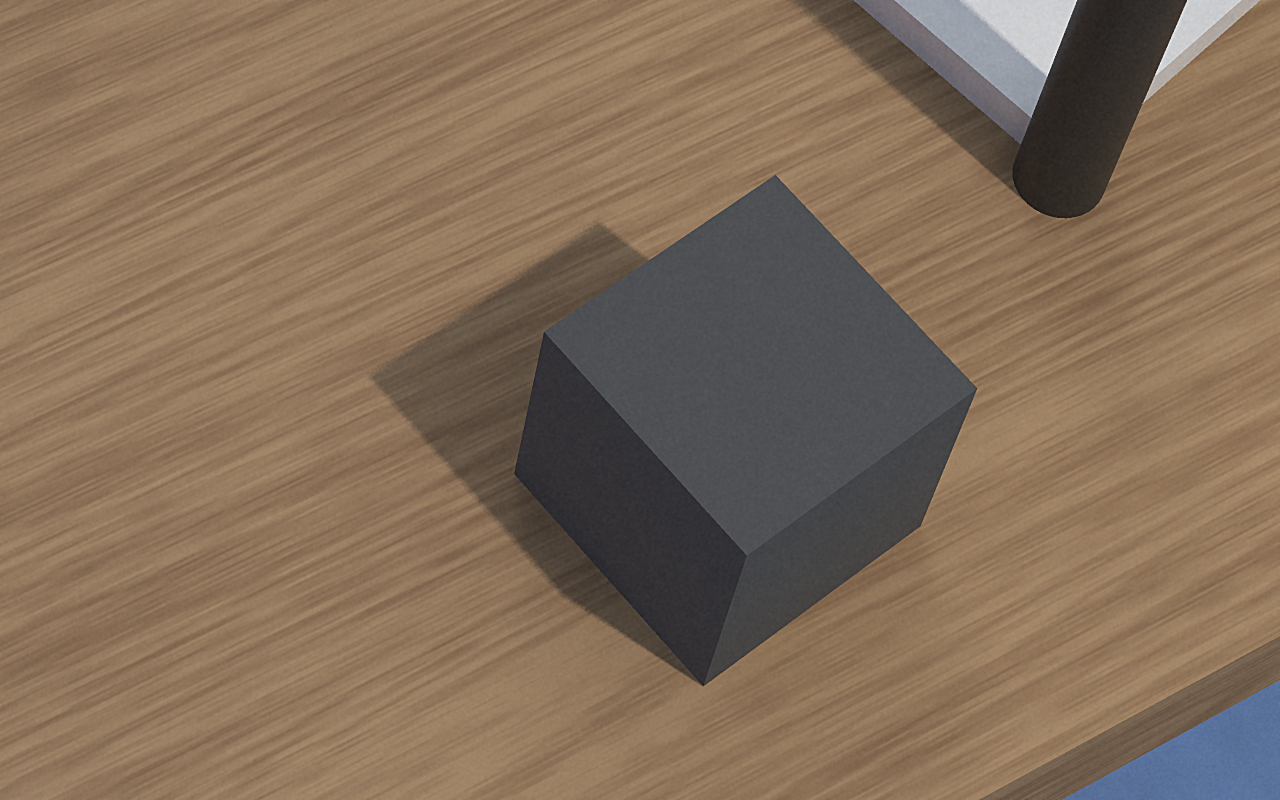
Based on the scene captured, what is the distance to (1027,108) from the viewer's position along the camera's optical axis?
0.664 meters

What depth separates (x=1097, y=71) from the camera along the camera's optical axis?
2.059 ft

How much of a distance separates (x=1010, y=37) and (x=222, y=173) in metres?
0.133

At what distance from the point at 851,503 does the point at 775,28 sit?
0.113m

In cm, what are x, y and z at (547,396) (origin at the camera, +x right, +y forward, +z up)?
(-1.4, 60.2, 0.1)

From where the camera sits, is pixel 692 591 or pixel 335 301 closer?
pixel 692 591

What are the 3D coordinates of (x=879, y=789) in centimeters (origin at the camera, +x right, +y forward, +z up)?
(3.6, 61.2, -5.9)

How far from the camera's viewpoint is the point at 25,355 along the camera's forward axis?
0.629 m

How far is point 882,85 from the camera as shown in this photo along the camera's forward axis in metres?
0.673

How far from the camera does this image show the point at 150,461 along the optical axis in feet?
2.044

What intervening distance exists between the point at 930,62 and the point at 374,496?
0.125 m

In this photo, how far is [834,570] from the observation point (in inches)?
24.32

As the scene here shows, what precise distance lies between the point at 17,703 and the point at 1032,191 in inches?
7.34

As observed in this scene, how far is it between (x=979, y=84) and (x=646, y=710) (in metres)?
0.127

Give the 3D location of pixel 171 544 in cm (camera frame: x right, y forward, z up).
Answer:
(-7.2, 61.7, -2.2)

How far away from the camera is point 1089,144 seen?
2.116 feet

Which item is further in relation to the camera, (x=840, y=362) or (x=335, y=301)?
(x=335, y=301)

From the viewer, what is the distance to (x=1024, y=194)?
2.180 ft

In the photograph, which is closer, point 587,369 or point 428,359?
point 587,369

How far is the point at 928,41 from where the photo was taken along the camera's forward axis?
0.672m

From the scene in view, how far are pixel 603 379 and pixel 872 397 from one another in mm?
40
